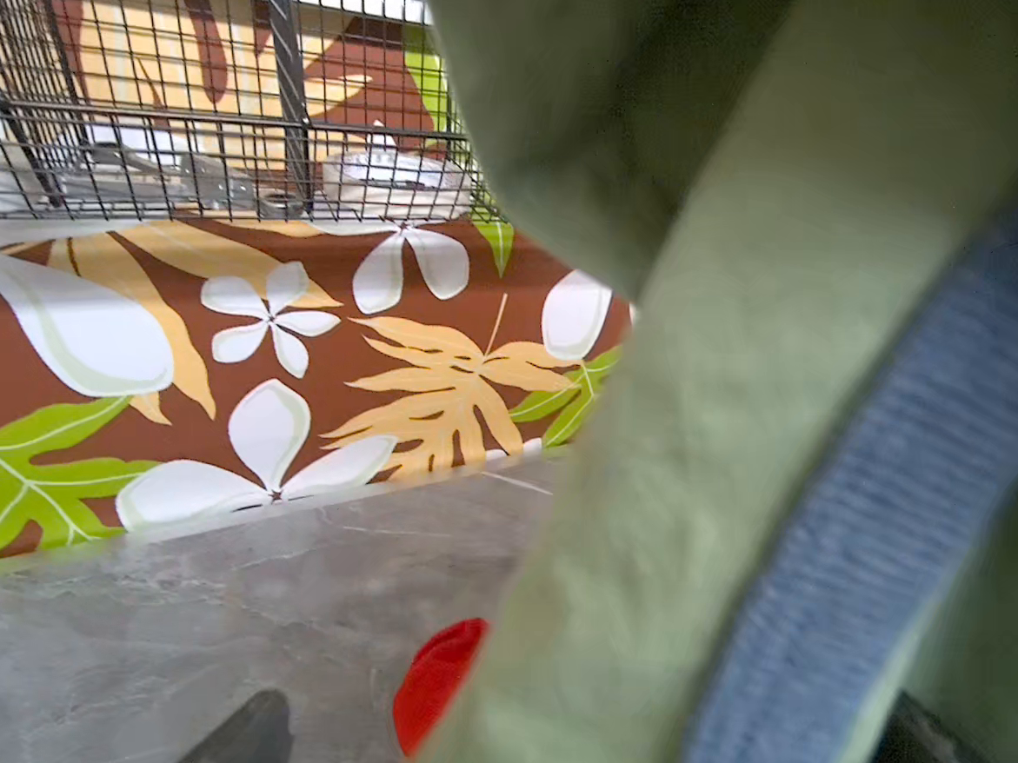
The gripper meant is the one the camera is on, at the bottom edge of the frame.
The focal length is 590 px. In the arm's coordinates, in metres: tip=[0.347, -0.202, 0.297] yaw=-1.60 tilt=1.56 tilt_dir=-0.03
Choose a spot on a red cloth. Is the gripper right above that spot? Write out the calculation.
Red cloth: pixel (438, 671)
Going straight down, the gripper lands: below the image
Error right in the image ≈ -0.044 m
Error up in the image ≈ 0.186 m
Image right, in the arm's axes = (cos(yaw), sin(yaw)) = (cos(-1.60), sin(-1.60)) = (-0.029, -1.000)
Image up, in the arm's axes = (-sin(yaw), cos(yaw)) = (1.000, -0.029)
Move = error right * image right + error up * image up = -0.044 * (-0.029, -1.000) + 0.186 * (1.000, -0.029) = (0.187, 0.039) m
Goal = tip + move = (0.347, -0.202) + (0.187, 0.039) = (0.534, -0.163) m
Distance to move = sqrt(0.187^2 + 0.039^2) = 0.191 m
Lined up (within 0.02 m)? 0.191 >= 0.02, so no
